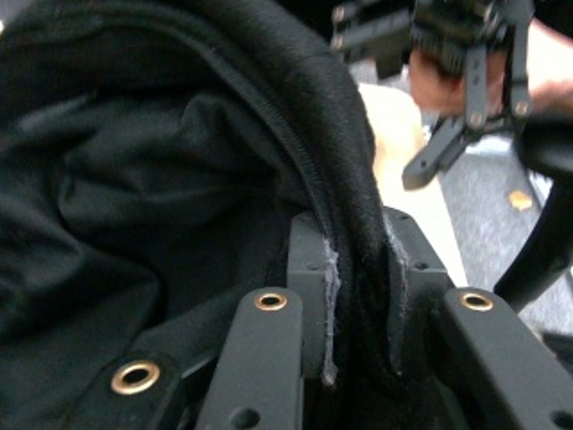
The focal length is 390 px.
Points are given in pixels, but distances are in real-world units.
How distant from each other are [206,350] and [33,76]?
12.3 centimetres

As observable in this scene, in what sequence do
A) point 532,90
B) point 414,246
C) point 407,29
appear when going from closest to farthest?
1. point 414,246
2. point 407,29
3. point 532,90

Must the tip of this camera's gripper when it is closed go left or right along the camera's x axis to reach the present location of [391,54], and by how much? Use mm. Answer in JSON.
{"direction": "right", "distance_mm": 47}

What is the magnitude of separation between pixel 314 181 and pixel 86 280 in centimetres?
12.6

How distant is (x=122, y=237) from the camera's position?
17.2 cm

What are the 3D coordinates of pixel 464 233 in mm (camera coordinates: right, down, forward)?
(524, 55, 1103)

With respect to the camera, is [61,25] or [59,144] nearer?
[61,25]

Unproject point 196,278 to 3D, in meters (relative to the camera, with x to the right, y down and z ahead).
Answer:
(-0.039, 0.028, 0.174)

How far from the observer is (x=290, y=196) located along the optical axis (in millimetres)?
122

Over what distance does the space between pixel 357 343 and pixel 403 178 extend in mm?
128

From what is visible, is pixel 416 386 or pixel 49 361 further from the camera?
pixel 49 361

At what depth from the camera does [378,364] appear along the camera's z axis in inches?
3.43

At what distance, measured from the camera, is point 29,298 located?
171mm

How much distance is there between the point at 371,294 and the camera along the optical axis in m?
0.09

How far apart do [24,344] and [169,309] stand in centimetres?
6.5

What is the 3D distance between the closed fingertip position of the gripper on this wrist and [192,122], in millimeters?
69

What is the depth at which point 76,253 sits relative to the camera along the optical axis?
0.551 feet

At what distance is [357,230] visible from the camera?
0.09m

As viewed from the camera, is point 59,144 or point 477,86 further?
point 477,86

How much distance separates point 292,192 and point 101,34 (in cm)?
7.3

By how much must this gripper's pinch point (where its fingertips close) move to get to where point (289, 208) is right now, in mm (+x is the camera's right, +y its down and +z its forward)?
(-17, -10, 25)

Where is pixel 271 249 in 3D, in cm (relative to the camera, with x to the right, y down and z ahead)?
(-0.6, 1.4, 15.3)

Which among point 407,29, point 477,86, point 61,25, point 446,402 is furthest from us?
point 407,29

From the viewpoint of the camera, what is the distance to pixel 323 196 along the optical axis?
94mm

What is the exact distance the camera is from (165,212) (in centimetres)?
16.4

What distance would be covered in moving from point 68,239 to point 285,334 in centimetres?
13.9

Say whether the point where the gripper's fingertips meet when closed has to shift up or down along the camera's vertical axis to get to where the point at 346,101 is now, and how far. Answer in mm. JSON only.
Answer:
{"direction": "up", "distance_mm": 34}
